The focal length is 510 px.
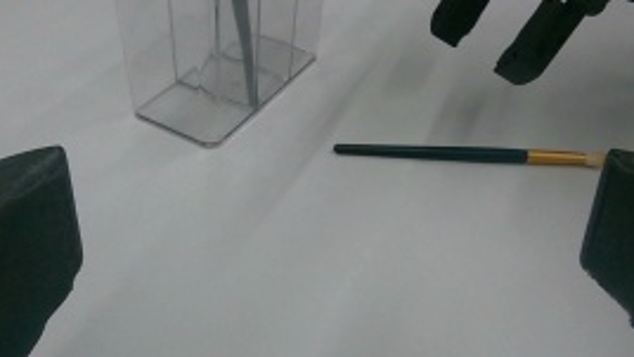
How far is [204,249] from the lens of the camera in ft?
0.747

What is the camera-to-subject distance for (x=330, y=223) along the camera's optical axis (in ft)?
0.813

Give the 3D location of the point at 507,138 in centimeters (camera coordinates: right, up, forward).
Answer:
(11.4, 2.4, 31.5)

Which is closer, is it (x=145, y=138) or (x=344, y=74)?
(x=145, y=138)

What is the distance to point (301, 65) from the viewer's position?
339 millimetres

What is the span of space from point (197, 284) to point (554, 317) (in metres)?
0.152

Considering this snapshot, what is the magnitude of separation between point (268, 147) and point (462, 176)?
0.108 metres

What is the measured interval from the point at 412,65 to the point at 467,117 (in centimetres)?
6.4

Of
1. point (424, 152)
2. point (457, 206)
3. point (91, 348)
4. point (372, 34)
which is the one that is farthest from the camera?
point (372, 34)

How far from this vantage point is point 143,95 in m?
0.278

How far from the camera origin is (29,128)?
0.904 ft

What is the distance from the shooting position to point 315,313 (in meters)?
0.210

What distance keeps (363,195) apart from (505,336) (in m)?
0.094

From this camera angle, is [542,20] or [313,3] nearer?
[542,20]

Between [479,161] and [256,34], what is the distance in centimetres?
14.2

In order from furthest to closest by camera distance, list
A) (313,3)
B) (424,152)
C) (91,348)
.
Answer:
(313,3) → (424,152) → (91,348)

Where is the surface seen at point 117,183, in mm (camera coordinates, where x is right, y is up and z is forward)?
(-101, -2, 253)

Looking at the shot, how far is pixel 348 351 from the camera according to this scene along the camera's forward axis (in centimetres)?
19.9

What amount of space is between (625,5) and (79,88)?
1.605 ft

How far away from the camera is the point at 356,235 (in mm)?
244

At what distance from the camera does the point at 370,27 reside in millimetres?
407

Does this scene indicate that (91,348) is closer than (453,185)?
Yes

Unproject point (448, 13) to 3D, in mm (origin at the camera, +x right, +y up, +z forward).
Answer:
(72, 91, 286)
